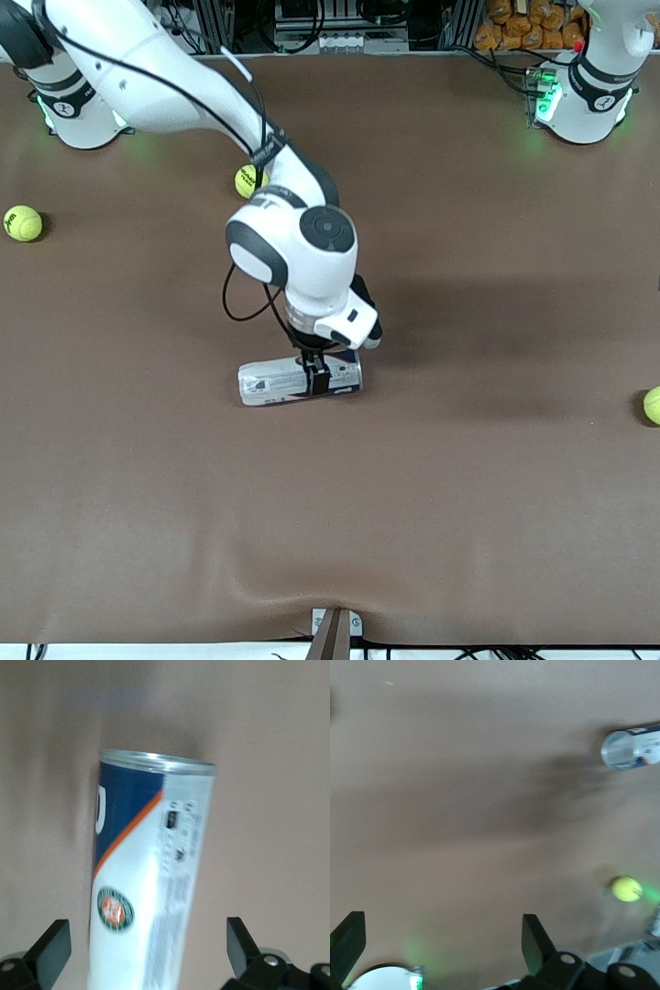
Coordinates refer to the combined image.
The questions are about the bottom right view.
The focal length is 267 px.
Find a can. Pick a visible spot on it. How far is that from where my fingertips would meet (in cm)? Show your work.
Where the fingertips would meet: pixel (443, 928), depth: about 16.4 cm
Can: pixel (644, 744), depth: about 48.3 cm
Forward = object depth - fingertip depth = 48.3 - 16.4 = 31.9 cm
Right of the fingertips: about 34.7 cm
Down from the fingertips: about -21.6 cm
Straight-line distance = sqrt(forward^2 + right^2 + down^2) = sqrt(31.9^2 + 34.7^2 + (-21.6)^2) = 51.8 cm
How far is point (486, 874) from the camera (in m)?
0.60
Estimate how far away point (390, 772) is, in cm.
42.6
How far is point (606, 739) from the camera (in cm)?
52.2
